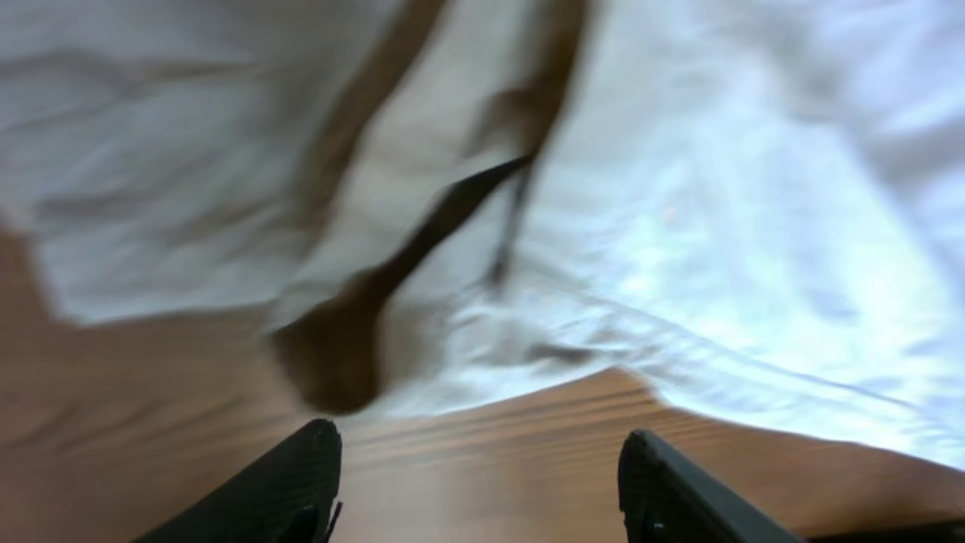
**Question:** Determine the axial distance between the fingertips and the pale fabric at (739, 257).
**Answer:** 5.0 inches.

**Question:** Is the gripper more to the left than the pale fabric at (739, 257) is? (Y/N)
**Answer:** Y.

